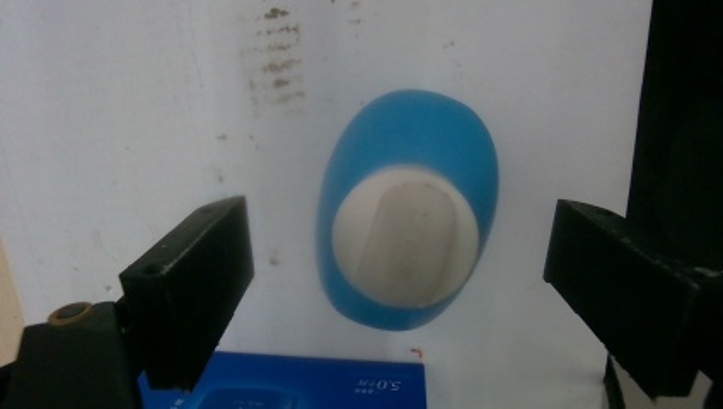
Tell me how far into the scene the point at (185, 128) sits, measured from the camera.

27.7 cm

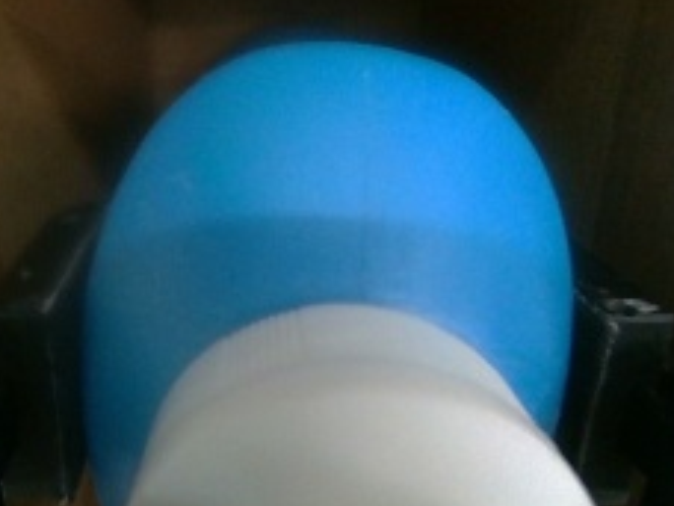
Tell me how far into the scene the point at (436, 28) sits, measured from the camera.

21.2 cm

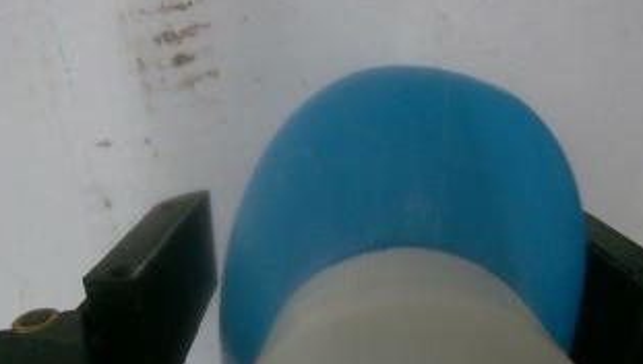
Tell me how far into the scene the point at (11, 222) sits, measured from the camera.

24.4 cm

